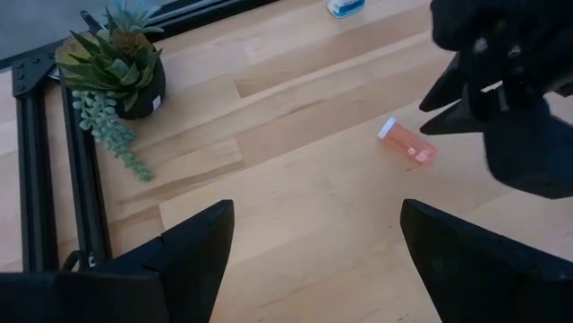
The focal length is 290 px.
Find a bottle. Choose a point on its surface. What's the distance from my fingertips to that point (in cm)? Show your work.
Where the fingertips would meet: pixel (315, 214), depth ~ 11.0 cm
Bottle: pixel (406, 144), depth ~ 33.5 cm
Ahead = object depth - fingertip depth = 33.5 - 11.0 = 22.5 cm
Right of the fingertips ~ 12.7 cm
Down from the fingertips ~ -4.2 cm
Straight-line distance = sqrt(ahead**2 + right**2 + down**2) = sqrt(22.5**2 + 12.7**2 + (-4.2)**2) = 26.2 cm
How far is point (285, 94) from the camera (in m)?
0.37
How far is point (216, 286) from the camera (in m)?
0.09
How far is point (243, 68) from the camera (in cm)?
39.3
